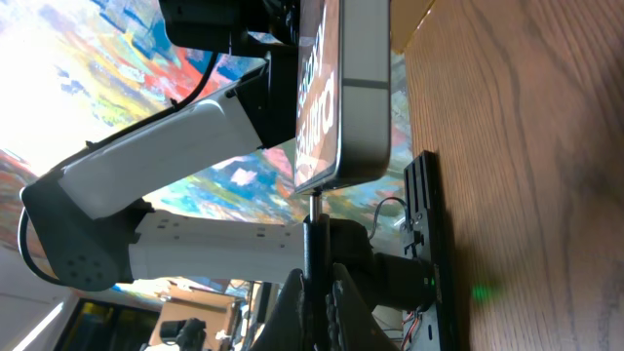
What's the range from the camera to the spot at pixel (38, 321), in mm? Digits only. 3514
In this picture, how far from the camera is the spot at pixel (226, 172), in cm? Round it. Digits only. 129
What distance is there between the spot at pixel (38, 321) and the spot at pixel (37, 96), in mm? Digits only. 3769
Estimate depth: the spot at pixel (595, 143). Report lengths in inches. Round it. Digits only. 10
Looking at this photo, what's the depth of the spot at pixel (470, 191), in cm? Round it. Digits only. 39
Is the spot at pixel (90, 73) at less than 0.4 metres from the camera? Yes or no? no
